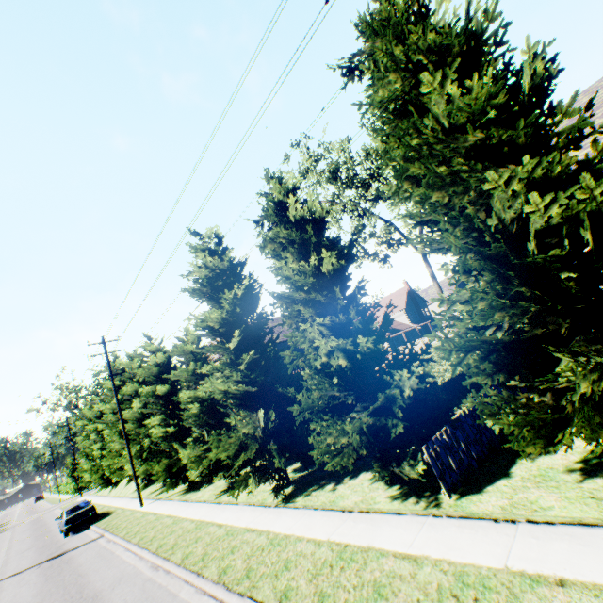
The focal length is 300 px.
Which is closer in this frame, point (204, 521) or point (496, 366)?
point (496, 366)

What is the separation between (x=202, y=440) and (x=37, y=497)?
321ft

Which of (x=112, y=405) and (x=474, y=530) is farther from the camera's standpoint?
(x=112, y=405)

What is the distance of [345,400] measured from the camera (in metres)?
9.42

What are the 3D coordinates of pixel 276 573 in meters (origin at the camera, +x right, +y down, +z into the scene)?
(-0.56, 6.05, 6.71)

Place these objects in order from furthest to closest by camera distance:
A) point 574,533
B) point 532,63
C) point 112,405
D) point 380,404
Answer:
1. point 112,405
2. point 380,404
3. point 532,63
4. point 574,533

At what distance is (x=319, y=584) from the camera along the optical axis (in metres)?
5.80

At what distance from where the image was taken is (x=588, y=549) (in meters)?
4.30

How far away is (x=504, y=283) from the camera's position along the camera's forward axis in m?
5.60

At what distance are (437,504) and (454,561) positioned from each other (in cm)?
208

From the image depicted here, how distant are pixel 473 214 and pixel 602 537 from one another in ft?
17.4

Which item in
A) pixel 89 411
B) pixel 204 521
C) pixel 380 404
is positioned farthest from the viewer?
pixel 89 411

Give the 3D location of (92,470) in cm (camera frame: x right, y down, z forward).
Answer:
(-2596, 2104, 3750)

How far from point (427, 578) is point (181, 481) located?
17.3m

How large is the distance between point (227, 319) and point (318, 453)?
6.53 metres

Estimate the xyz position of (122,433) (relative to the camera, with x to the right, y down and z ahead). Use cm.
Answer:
(-1632, 1203, 2741)

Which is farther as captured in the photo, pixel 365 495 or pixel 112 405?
pixel 112 405

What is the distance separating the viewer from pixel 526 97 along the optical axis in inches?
220

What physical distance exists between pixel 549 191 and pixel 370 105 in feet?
15.1

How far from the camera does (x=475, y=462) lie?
7629mm

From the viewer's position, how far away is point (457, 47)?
5949 mm

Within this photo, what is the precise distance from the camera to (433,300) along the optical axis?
7215mm

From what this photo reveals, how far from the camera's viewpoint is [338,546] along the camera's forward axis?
6.74 m
